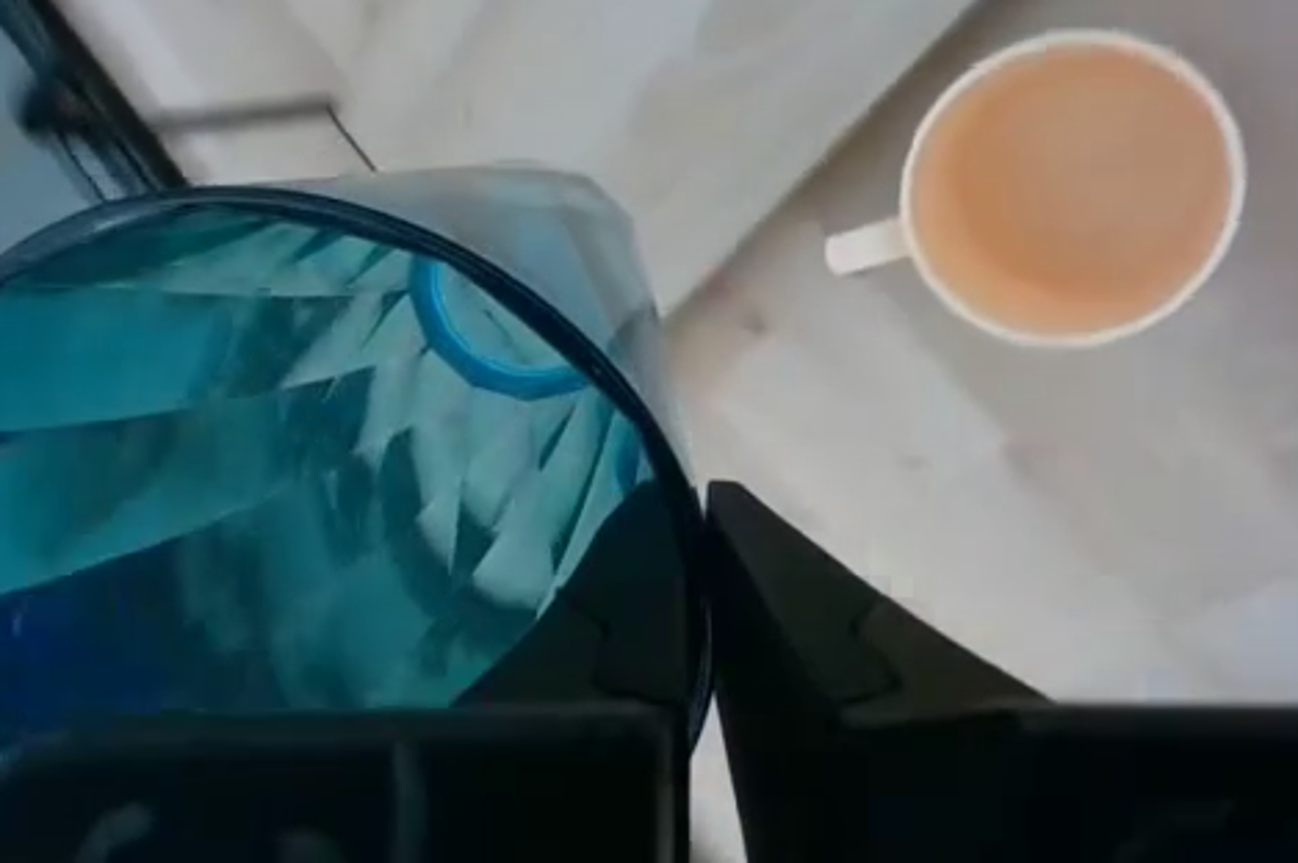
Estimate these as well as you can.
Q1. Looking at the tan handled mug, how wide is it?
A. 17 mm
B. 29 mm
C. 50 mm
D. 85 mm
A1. D

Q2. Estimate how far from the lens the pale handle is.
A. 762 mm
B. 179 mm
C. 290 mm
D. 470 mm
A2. C

